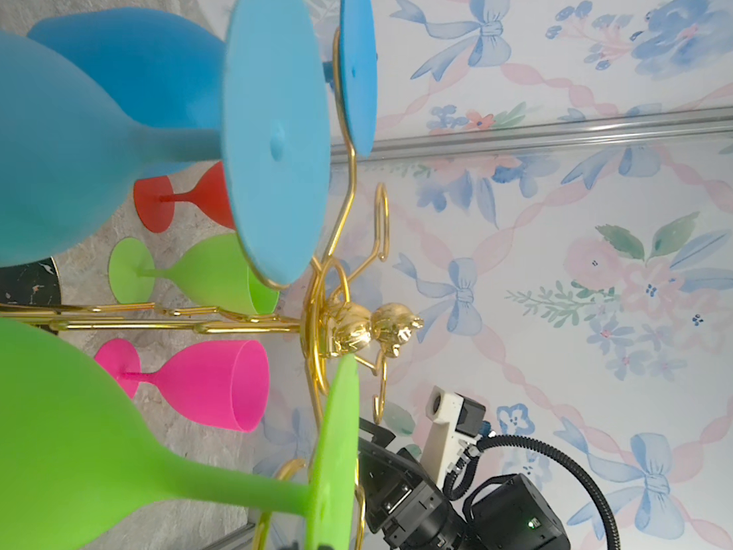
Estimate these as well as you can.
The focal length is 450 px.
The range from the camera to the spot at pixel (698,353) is 776 mm.
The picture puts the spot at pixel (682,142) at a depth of 880 mm.
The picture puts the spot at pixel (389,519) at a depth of 373 mm.
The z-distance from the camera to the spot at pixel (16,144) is 127 mm.
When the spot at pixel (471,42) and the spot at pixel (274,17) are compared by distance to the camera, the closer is the spot at pixel (274,17).
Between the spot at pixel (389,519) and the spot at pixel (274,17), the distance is 365 mm.
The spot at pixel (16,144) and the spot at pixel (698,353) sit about 913 mm from each other.
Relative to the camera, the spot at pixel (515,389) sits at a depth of 804 mm.
